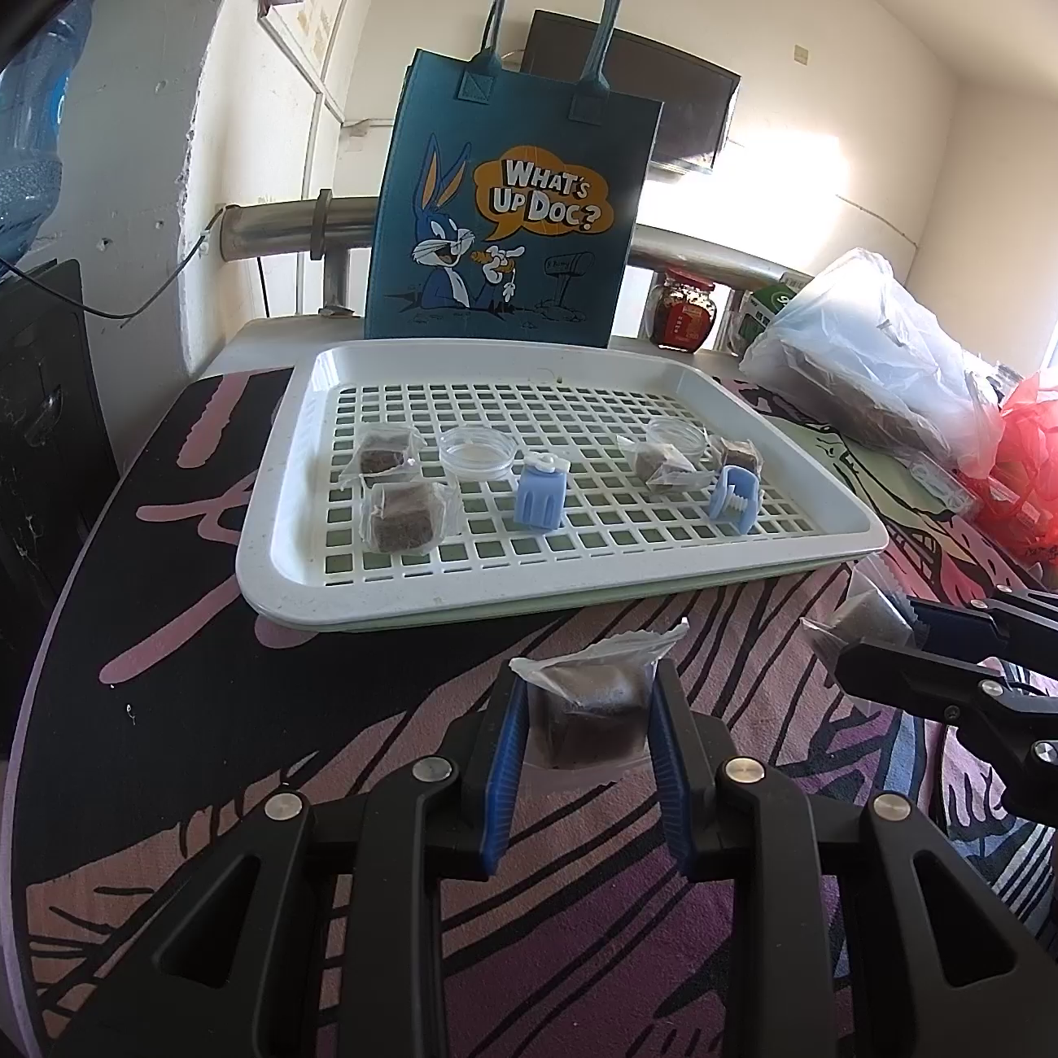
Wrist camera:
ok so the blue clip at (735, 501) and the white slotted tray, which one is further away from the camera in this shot blue clip
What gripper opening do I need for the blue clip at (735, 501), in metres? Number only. 0.026
